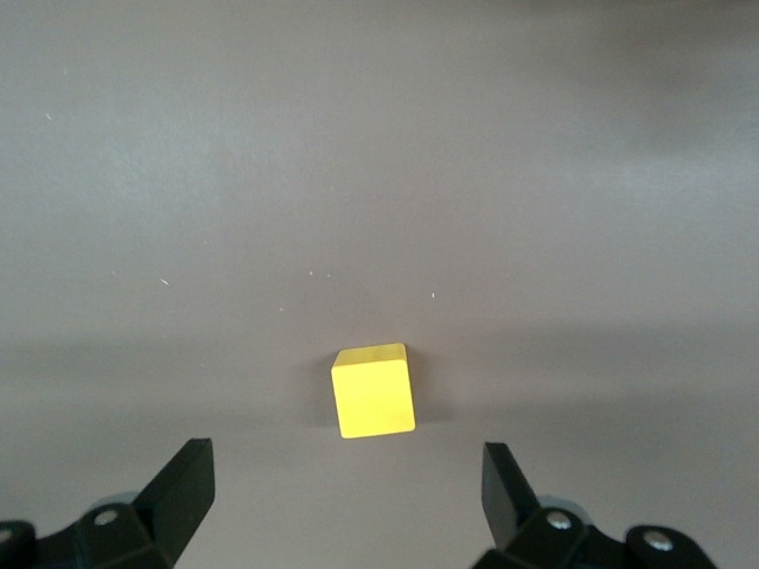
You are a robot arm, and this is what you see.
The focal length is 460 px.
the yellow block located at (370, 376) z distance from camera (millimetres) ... 295
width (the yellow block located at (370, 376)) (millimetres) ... 49
